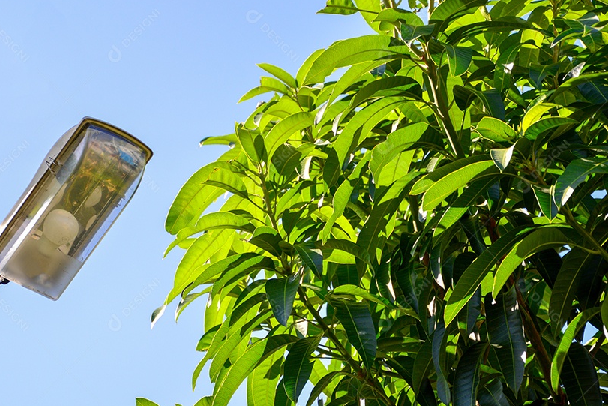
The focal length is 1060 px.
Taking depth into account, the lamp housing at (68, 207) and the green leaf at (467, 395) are 4.1 ft apart.
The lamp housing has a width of 0.8 ft.
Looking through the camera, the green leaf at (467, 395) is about 6.9 ft away.
